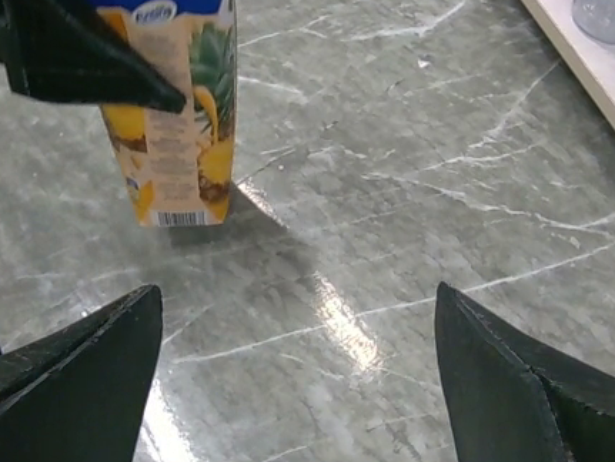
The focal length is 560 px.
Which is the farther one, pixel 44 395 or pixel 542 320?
pixel 542 320

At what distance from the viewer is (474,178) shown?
0.436 m

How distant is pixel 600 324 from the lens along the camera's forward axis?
0.374 meters

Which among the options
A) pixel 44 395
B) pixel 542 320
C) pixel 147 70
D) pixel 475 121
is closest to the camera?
pixel 44 395

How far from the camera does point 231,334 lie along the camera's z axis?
40.2 centimetres

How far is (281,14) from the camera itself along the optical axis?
0.543m

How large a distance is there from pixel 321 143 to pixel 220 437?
0.241 metres

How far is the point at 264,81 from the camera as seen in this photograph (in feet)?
1.662

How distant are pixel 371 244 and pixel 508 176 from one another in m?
0.121

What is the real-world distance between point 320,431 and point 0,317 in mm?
261

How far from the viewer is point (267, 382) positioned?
0.384m

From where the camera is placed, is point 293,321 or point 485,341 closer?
point 485,341

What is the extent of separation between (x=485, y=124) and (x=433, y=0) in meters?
0.152

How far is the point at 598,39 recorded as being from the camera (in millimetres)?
402

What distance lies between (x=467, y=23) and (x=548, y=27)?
100mm

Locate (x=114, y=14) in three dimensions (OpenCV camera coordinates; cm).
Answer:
(-9.1, -10.2, 26.5)

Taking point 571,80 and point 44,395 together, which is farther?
point 571,80

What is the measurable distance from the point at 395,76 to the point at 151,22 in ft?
0.896

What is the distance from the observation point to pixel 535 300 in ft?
1.269

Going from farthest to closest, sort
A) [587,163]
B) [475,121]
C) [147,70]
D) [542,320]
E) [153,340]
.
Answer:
1. [475,121]
2. [587,163]
3. [542,320]
4. [147,70]
5. [153,340]

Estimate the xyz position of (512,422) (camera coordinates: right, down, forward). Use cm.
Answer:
(3.2, 3.0, 8.7)

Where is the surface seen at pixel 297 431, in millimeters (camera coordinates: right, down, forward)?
(-6, 131, 367)

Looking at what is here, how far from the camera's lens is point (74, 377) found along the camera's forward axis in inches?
3.83
